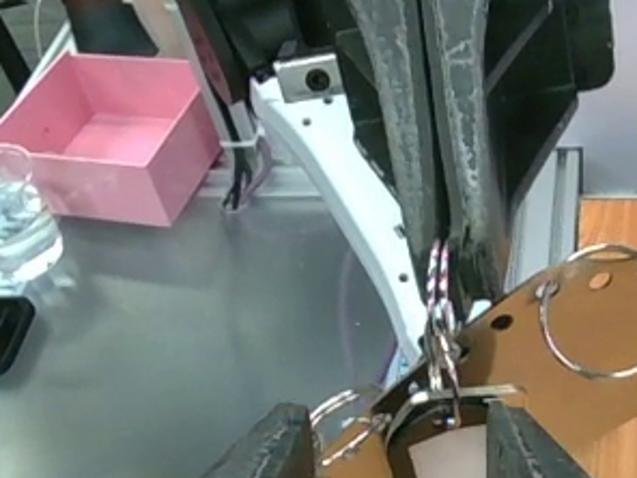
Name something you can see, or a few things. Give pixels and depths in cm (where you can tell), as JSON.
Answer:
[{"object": "ring", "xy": [607, 321]}, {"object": "key", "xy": [440, 468], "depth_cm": 15.9}]

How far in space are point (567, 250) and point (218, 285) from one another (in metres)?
0.29

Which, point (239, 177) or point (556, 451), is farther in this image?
point (239, 177)

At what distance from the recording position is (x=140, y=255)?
0.82m

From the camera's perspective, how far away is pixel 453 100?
15.2cm

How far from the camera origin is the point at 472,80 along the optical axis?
15.3 cm

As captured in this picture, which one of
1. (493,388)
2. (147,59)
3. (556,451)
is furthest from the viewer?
(147,59)

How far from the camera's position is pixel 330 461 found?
0.521 ft

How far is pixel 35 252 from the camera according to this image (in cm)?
82.5

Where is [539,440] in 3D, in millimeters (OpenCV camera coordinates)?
(29, 26, 118)

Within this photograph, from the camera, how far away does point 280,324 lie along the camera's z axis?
2.404ft

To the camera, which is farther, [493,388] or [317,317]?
[317,317]

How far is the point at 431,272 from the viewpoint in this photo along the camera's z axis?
0.483 feet

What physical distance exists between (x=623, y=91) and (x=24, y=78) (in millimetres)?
1432

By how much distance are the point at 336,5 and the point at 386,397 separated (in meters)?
0.09

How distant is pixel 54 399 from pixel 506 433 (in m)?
0.66

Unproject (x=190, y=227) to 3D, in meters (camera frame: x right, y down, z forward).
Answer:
(-0.110, -0.009, 0.833)

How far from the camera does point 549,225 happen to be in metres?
0.74
